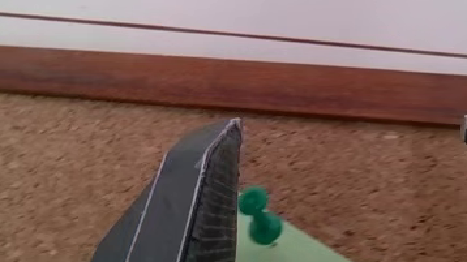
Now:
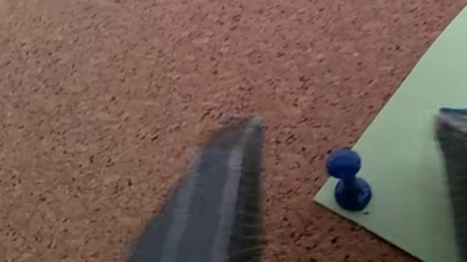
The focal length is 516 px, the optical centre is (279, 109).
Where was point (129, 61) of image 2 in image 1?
out of view
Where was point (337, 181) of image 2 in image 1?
on the gripper
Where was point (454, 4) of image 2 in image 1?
hidden
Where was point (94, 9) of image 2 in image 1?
out of view
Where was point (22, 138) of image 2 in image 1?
out of view
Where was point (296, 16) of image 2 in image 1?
[9, 193]
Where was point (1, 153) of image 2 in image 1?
out of view
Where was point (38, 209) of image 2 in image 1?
out of view
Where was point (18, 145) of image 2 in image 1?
out of view
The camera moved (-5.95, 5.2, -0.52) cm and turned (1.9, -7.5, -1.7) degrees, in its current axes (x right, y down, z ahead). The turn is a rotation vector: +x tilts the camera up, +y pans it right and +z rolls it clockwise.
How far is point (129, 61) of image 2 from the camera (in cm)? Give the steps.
Match in image 1: out of view, so can't triangulate
Depth ≈ 14.7 cm
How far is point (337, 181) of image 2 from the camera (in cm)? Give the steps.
Match in image 1: it moves with the camera, so can't triangulate
Depth ≈ 10.9 cm
